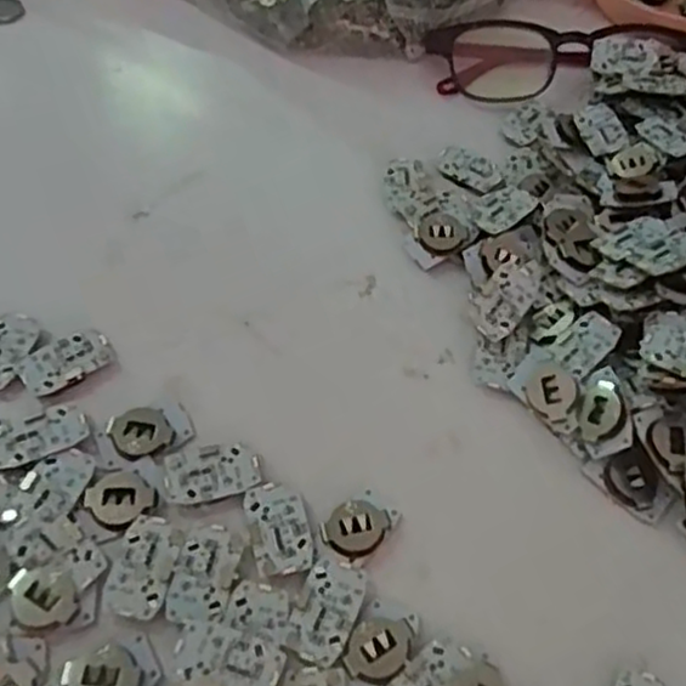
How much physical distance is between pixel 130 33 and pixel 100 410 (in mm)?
222

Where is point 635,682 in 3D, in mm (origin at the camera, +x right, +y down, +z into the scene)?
(85, 98, 245)

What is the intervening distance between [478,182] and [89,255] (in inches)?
6.42

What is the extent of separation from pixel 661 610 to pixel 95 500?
0.18 m

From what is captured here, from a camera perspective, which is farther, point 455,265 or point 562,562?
point 455,265

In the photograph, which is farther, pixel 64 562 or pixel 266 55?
pixel 266 55

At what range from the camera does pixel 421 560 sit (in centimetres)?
26.7

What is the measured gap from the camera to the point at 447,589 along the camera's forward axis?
0.26 meters

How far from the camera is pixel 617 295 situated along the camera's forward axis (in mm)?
291

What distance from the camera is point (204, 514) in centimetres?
27.5

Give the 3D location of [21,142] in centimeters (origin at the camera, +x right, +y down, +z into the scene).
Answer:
(-14.0, -8.8, 37.4)

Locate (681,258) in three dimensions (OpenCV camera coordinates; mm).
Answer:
(121, -30, 289)

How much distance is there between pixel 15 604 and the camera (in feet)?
0.84

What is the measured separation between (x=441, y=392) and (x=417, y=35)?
19.1 centimetres

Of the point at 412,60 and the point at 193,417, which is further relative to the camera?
the point at 412,60

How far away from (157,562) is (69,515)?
0.03 metres

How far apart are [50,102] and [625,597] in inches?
12.53

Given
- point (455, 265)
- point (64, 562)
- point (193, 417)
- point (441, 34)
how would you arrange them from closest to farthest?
point (64, 562), point (193, 417), point (455, 265), point (441, 34)

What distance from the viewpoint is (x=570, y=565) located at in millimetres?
268

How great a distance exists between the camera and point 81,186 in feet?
1.17

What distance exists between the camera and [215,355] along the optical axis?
31.2 centimetres

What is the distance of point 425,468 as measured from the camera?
285mm

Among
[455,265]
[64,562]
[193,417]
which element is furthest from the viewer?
[455,265]
